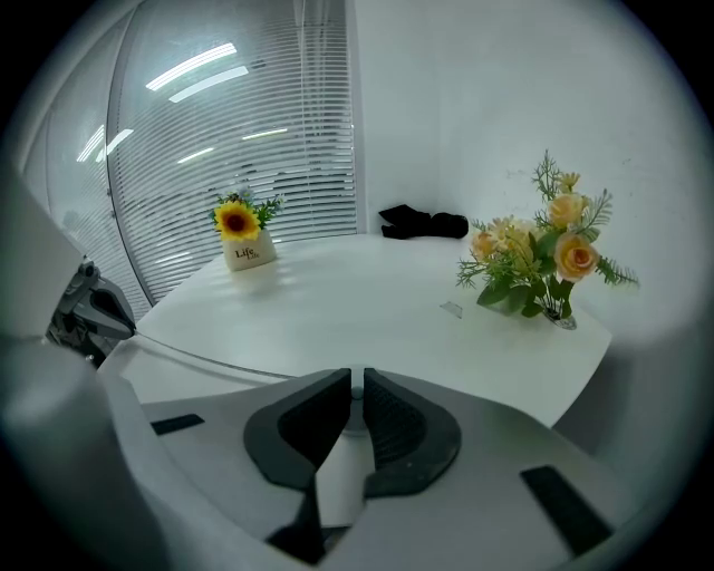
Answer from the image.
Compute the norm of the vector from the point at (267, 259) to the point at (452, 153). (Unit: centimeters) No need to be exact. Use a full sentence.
The point at (267, 259) and the point at (452, 153) are 65 centimeters apart.
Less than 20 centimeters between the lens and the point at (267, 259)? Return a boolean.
False
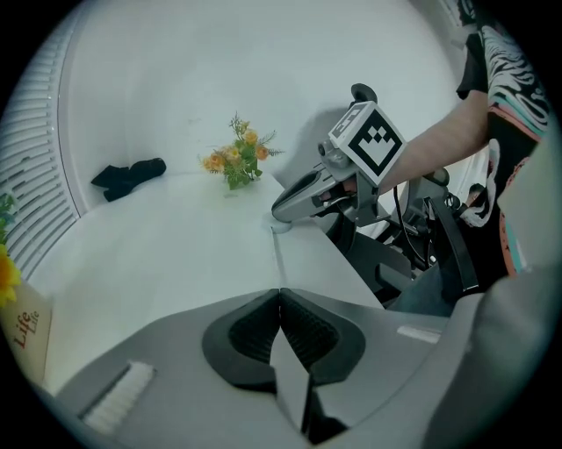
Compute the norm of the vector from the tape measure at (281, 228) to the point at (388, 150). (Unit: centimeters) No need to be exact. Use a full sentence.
The tape measure at (281, 228) and the point at (388, 150) are 17 centimeters apart.
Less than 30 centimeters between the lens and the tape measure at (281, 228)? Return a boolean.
True
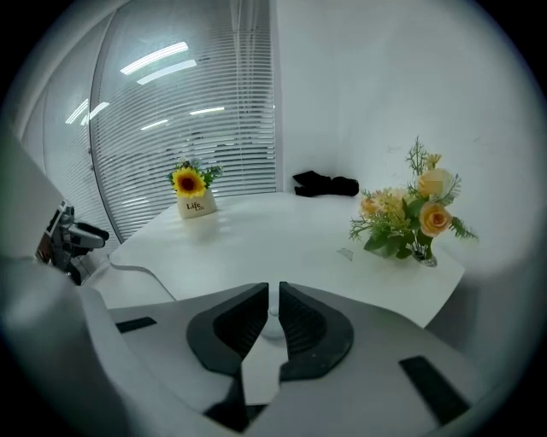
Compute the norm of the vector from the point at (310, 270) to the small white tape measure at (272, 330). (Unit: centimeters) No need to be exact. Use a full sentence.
The point at (310, 270) and the small white tape measure at (272, 330) are 10 centimeters apart.
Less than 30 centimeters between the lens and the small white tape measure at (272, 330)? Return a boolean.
True
